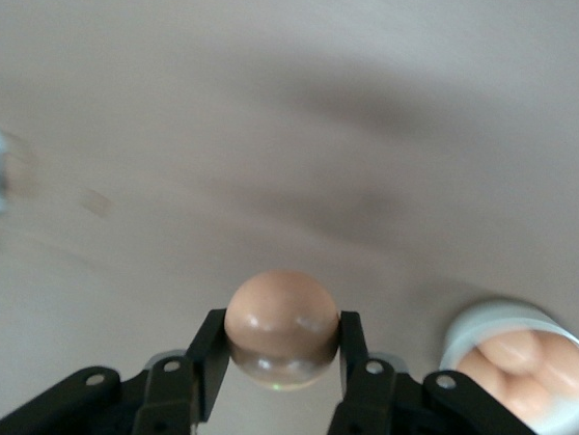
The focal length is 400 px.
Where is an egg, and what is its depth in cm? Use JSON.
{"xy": [514, 351], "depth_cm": 31.0}
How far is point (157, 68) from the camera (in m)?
0.331
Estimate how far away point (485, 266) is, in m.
0.345
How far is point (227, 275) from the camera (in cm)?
38.7
